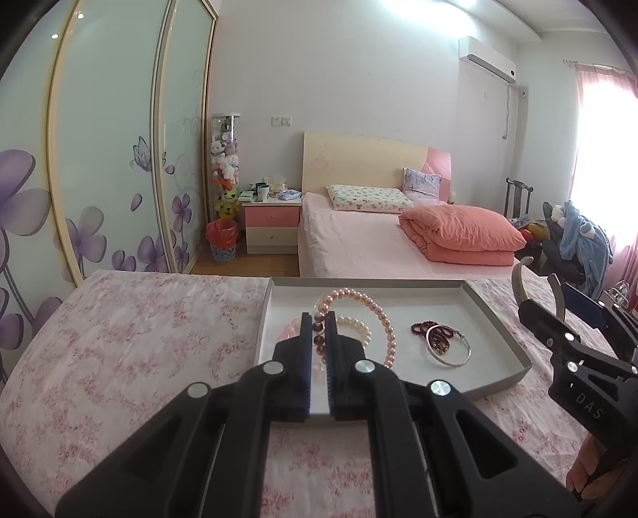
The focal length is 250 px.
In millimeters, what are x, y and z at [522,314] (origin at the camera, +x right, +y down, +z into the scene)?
(135, 36, 117)

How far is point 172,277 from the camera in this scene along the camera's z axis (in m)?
0.375

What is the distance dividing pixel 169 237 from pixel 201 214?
26.91 inches

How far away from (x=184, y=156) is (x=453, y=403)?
6.277ft

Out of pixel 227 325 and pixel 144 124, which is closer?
pixel 227 325

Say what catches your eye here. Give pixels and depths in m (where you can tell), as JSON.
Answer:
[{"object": "white pearl bracelet", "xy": [357, 325]}, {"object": "grey tray", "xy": [495, 319], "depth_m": 0.283}, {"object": "thin silver bangle", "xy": [451, 357]}, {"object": "pink pearl bracelet", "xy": [379, 315]}, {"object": "dark red bead bracelet", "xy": [433, 335]}, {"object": "floral pink cloth", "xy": [140, 339], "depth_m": 0.244}]

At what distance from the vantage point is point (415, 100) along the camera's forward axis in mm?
1835

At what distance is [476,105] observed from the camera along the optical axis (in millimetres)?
1857

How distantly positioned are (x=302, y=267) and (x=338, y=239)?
35.2 centimetres

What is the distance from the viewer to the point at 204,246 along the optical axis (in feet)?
6.677

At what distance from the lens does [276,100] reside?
1.752 m

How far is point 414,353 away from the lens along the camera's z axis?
10.59 inches

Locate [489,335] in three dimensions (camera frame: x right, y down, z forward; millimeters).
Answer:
(252, 111, 284)

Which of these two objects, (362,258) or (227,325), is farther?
(362,258)

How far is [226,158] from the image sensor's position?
1.751m

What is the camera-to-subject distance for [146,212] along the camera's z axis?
1099mm

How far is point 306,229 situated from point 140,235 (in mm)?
1003

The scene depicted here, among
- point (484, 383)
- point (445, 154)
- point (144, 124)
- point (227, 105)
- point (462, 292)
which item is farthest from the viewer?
point (445, 154)
